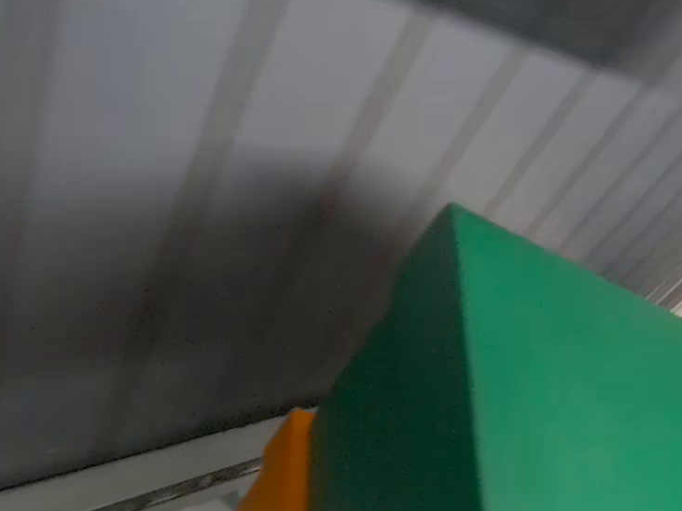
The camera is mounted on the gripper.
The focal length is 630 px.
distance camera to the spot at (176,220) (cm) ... 27.7
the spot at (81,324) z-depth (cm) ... 30.1
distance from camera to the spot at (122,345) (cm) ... 32.3
